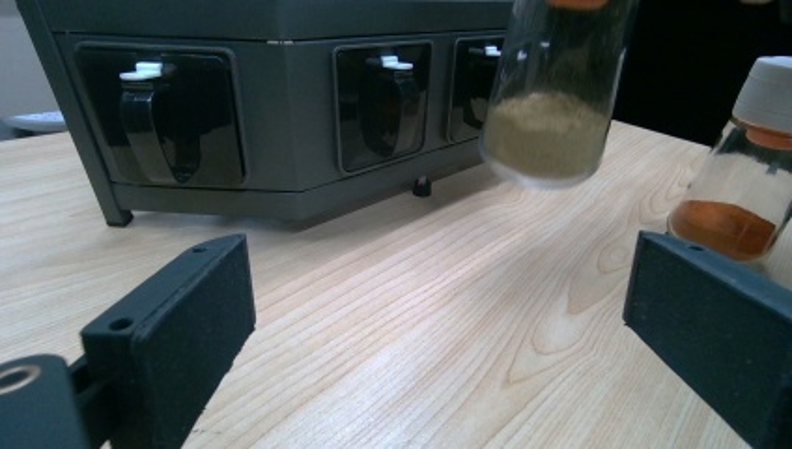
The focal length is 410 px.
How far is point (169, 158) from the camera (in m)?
0.242
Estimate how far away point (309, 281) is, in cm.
26.1
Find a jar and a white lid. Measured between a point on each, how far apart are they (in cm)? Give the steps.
Jar: at (565, 42), depth ≈ 20.5 cm
White lid: at (763, 105), depth ≈ 24.4 cm
Gap in the image plane ≈ 13.8 cm
Depth gap = 24.4 − 20.5 = 3.9 cm
Total distance = √(gap in the image plane² + depth gap²) = √(13.8² + 3.9²) = 14.3 cm
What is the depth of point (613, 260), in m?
0.308
